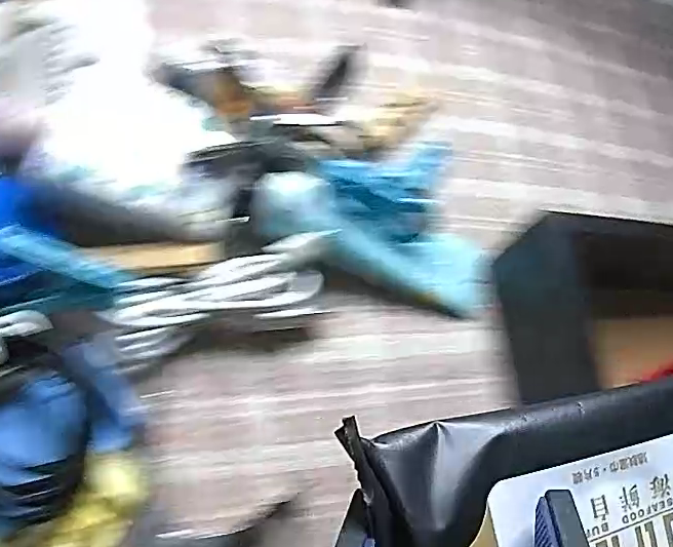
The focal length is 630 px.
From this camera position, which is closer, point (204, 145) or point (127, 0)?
point (204, 145)

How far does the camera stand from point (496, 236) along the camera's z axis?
299mm

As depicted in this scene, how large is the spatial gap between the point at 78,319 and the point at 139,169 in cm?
5.6

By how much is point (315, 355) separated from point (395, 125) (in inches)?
4.70

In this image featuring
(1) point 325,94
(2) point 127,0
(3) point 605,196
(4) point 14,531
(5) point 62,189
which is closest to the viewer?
(4) point 14,531

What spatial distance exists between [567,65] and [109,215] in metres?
0.31

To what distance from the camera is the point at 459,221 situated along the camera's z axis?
29.6 centimetres

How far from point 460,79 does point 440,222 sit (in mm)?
102

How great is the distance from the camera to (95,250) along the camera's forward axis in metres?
0.22

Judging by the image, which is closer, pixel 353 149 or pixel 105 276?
pixel 105 276

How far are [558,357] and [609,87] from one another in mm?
244

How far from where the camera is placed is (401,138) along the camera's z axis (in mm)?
306

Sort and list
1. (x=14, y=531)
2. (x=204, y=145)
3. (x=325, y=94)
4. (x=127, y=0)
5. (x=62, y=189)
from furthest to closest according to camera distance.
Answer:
1. (x=325, y=94)
2. (x=127, y=0)
3. (x=204, y=145)
4. (x=62, y=189)
5. (x=14, y=531)

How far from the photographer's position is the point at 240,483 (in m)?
0.21

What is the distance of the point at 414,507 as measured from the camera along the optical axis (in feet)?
0.36

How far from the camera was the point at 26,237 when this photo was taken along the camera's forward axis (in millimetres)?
205

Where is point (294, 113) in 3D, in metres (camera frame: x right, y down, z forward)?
(-0.018, -0.065, 0.253)

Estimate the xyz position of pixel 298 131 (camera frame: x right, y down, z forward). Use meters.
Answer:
(-0.017, -0.057, 0.253)

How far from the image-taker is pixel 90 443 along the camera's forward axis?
0.19m

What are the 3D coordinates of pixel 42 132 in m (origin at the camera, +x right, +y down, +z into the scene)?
(-0.110, -0.053, 0.212)

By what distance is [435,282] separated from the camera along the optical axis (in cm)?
26.6

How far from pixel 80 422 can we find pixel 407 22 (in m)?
0.28

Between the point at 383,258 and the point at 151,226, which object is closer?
the point at 151,226
